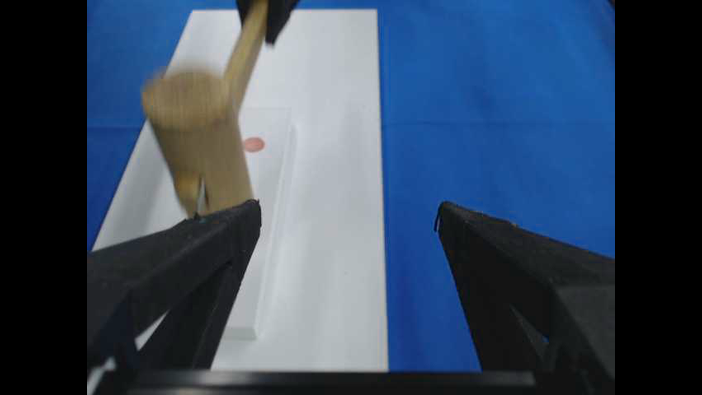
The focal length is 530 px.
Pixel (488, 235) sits 123 millimetres from the camera.
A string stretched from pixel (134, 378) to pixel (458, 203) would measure 372 millimetres.
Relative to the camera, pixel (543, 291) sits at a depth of 92 millimetres.
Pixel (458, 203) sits 437 millimetres from the camera.
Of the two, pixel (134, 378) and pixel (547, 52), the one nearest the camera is pixel (134, 378).
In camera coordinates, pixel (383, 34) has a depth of 608 millimetres.
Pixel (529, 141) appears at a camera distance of 487 millimetres.
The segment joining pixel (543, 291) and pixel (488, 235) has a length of 32 millimetres.
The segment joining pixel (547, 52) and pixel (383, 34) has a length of 185 millimetres.
